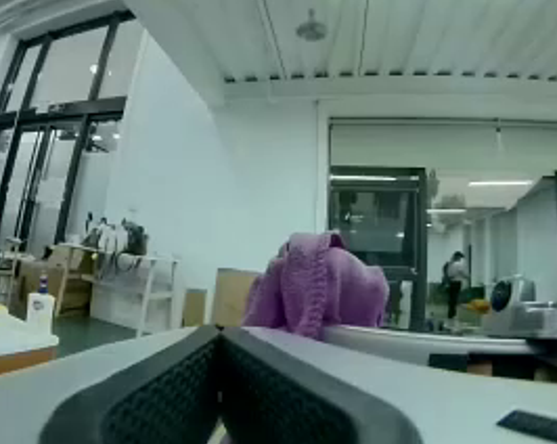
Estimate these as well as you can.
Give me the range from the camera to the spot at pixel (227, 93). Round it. 3.10 m.
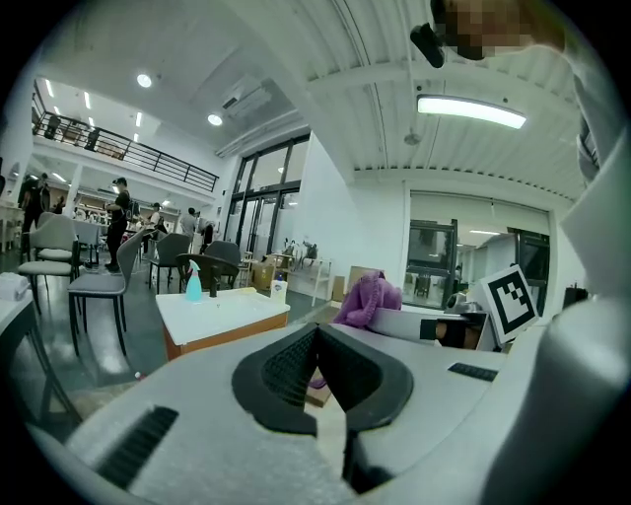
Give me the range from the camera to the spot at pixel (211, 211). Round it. 5.19 m.
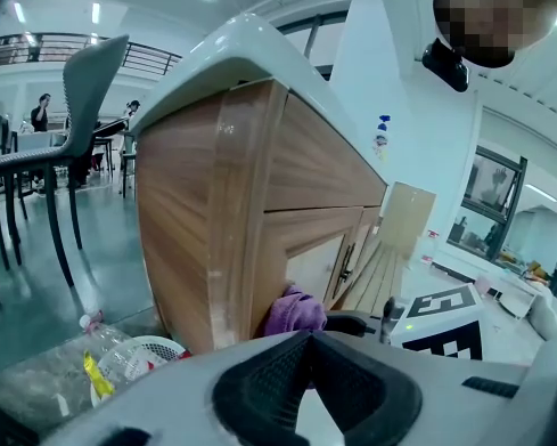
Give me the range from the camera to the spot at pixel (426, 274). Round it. 1.51 m.
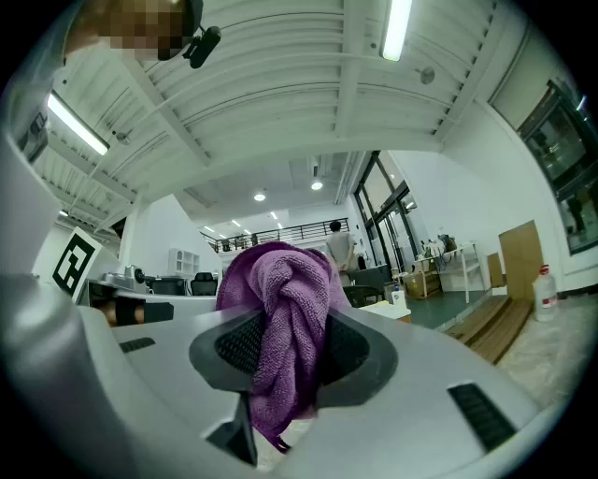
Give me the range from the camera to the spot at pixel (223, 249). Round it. 7.05 m.
